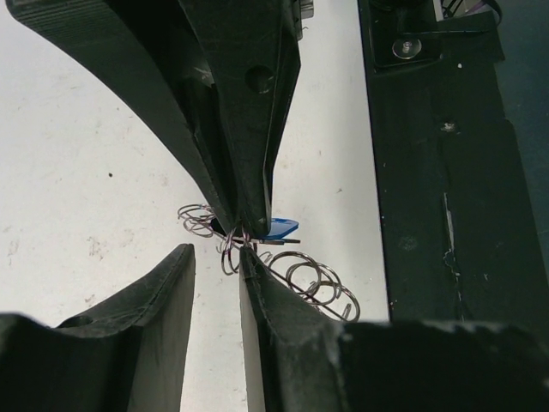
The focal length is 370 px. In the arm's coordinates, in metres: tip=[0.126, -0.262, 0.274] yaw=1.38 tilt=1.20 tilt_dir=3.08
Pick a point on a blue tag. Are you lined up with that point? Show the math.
Blue tag: at (285, 227)
Going straight down, the gripper lands at: (301, 296)
Offset right in the picture ≈ 0.022 m, ignoring height (the point only appears left of the landing spot because of the viewpoint)
Offset up in the picture ≈ 0.018 m
Picture right, in the arm's axes = (cos(yaw), sin(yaw)) = (cos(1.38), sin(1.38)) = (0.190, 0.982)
Picture up, in the arm's axes = (-sin(yaw), cos(yaw)) = (-0.982, 0.190)
Move = offset right × picture right + offset up × picture up = 0.022 × (0.190, 0.982) + 0.018 × (-0.982, 0.190) = (-0.013, 0.025) m
Goal = tip + move = (0.126, -0.262) + (-0.013, 0.025) = (0.113, -0.237) m
Distance to move = √((-0.013)² + 0.025²) = 0.028 m
Lined up (within 0.02 m)? 0.028 ≥ 0.02, so no
